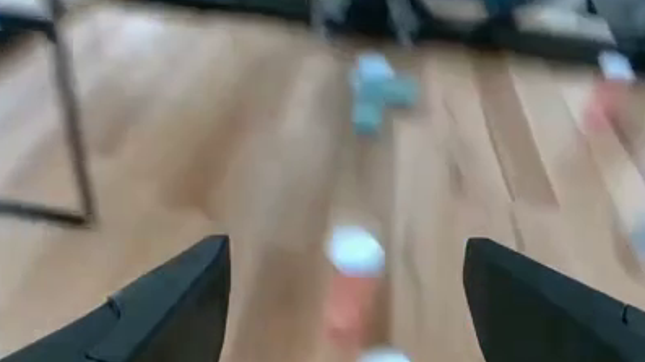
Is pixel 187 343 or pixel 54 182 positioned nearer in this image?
pixel 187 343

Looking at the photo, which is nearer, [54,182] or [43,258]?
[43,258]

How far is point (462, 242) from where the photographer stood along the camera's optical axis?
0.38 meters

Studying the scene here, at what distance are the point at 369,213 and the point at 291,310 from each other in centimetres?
10.9

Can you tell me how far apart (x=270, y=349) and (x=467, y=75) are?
16.91 inches

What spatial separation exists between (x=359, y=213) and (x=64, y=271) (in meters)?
0.20

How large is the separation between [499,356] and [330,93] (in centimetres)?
45.9

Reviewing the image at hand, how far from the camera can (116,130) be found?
441 millimetres

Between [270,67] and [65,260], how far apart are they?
1.038ft

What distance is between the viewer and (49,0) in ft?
0.84

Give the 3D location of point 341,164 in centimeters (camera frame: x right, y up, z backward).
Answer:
(1.6, 1.3, -43.8)

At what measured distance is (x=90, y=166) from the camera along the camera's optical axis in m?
0.40

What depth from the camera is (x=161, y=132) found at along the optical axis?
447mm

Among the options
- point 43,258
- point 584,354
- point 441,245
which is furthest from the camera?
point 441,245

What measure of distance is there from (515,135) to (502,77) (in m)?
0.13

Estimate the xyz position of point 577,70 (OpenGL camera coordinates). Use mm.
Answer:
(317, 138, -657)

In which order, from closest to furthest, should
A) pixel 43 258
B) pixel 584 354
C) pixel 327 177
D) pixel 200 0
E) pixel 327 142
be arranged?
pixel 584 354
pixel 43 258
pixel 327 177
pixel 327 142
pixel 200 0

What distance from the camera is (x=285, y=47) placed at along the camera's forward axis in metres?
0.61

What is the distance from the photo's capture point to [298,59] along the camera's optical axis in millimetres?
591

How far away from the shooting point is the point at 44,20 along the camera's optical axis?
26.0 cm

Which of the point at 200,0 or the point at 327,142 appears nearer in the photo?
the point at 327,142

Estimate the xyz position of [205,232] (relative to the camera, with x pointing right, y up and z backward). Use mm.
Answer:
(-80, -35, -357)

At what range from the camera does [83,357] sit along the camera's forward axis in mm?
59
